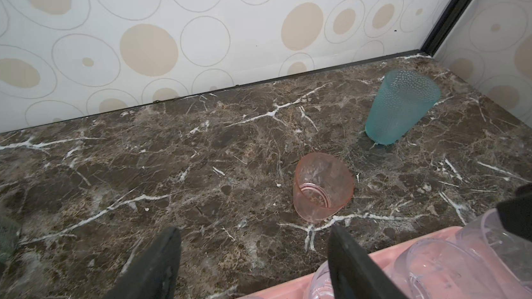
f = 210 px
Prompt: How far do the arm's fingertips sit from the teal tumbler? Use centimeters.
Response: 35.9 cm

